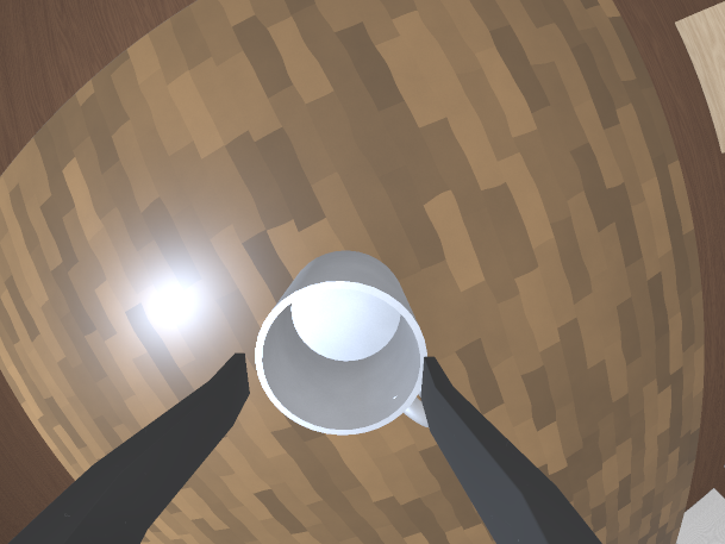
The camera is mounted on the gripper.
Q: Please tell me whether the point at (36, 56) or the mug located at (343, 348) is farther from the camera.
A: The point at (36, 56).
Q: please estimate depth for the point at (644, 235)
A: About 21.4cm.
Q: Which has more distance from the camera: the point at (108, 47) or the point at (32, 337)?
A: The point at (108, 47).
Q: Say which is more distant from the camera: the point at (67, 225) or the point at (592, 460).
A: The point at (592, 460).
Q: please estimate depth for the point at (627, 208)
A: About 21.0cm.
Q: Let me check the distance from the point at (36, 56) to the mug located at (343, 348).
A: About 163.3cm.
